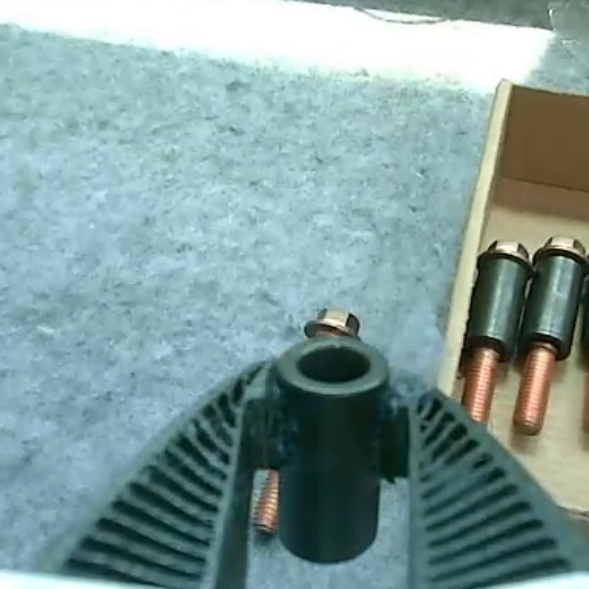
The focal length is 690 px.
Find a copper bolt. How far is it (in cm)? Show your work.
Position in the image: (540, 361)
Edges: (525, 432), (544, 344)
Apparent size = sqrt((544 - 525)^2 + (432 - 344)^2) = 90 px
Real size: about 3.1 cm
Depth = focal length * real size / apparent size = 690 * 3.1 / 90 = 23.8 cm
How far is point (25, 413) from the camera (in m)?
0.231
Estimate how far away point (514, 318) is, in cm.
23.7
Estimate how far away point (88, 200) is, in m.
0.288
